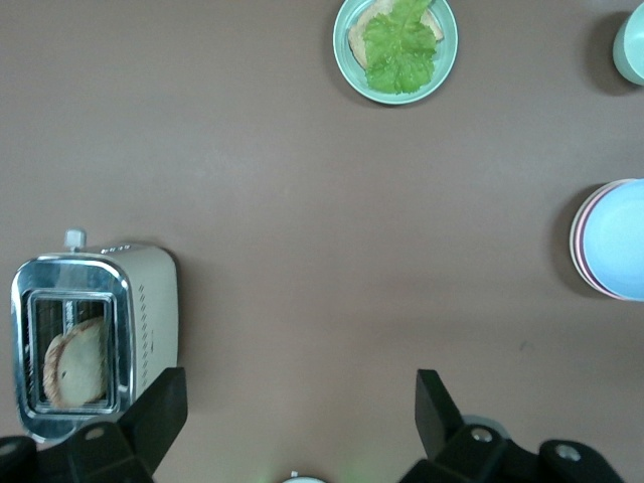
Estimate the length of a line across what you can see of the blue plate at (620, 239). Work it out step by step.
Actual size ≈ 17.0 cm
Edge pixels: (613, 189), (613, 292)
Size in the image = 292 − 189 = 103 px
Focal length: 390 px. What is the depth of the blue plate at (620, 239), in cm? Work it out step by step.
Depth = focal length × actual size / size in the image = 390 × 17.0 / 103 = 64.4 cm
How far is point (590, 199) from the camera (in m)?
0.637
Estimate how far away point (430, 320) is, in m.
0.678
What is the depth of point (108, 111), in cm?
63.7
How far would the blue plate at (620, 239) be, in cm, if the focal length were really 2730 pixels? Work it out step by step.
Depth = focal length × actual size / size in the image = 2730 × 17.0 / 103 = 450.6 cm
